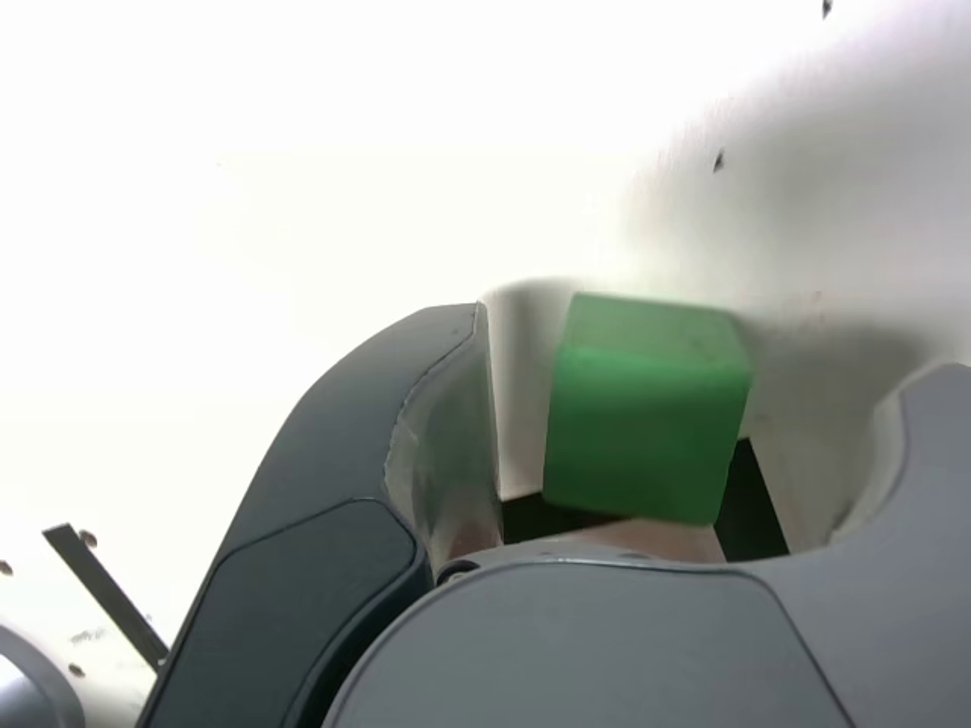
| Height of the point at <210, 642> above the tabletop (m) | 0.120 |
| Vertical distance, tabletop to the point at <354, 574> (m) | 0.111 |
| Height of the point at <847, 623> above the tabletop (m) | 0.111 |
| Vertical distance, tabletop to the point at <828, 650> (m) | 0.114 |
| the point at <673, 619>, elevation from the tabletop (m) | 0.113 |
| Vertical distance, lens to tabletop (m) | 0.156 |
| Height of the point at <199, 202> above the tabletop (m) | 0.000 |
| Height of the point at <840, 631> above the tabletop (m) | 0.112 |
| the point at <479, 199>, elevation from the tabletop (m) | 0.000 |
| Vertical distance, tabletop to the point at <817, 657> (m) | 0.115 |
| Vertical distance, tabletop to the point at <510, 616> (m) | 0.115 |
